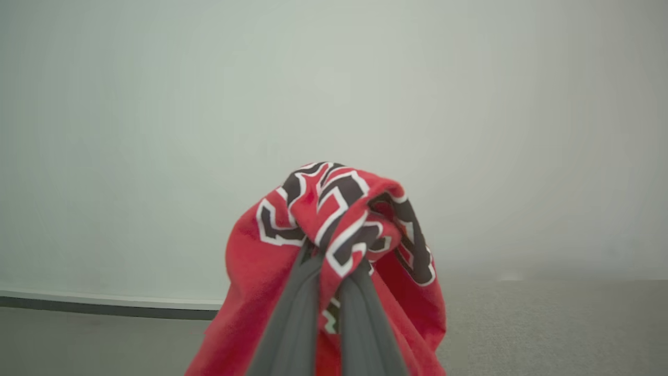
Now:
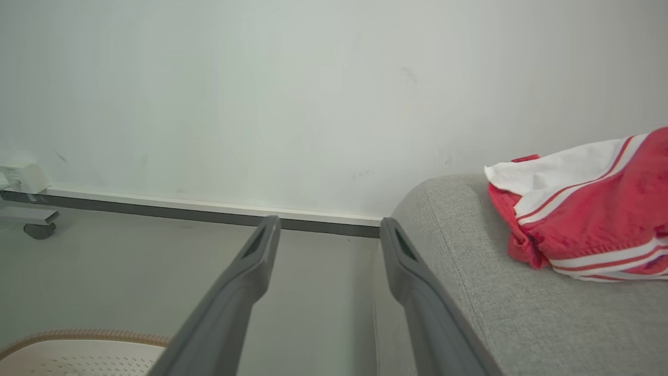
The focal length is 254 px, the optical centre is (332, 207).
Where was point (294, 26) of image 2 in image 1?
[208, 148]
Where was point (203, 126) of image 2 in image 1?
[121, 231]
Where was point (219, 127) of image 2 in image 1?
[138, 232]
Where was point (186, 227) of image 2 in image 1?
[101, 331]
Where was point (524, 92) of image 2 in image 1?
[422, 197]
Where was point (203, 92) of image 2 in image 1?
[120, 201]
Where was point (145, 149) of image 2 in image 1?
[60, 252]
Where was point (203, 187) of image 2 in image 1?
[122, 288]
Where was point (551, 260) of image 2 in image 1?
out of view
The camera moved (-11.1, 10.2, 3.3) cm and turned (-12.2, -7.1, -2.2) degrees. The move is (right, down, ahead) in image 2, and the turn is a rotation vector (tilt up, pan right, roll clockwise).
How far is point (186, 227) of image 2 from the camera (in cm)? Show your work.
Match in image 1: (101, 331)
Lens distortion: too large to triangulate
Depth by eye ≈ 74.0 cm
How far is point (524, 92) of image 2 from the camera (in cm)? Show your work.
Match in image 1: (422, 197)
Lens distortion: too large to triangulate
Depth by eye ≈ 49.2 cm
